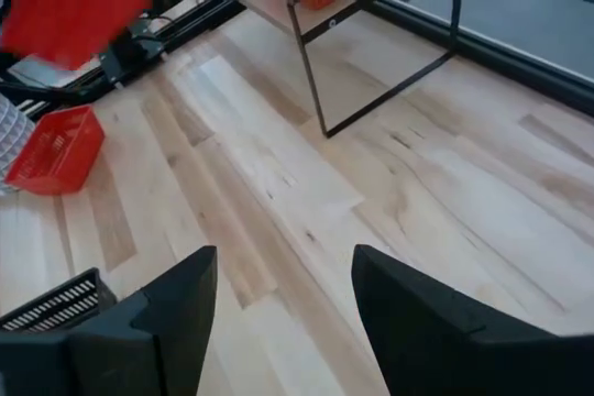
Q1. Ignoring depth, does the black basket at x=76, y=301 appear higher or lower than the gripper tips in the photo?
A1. lower

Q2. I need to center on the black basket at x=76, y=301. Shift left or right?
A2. left

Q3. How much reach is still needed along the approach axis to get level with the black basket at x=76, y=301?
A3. 25.0 cm

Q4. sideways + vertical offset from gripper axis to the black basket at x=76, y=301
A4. 21.6 cm left and 20.0 cm down

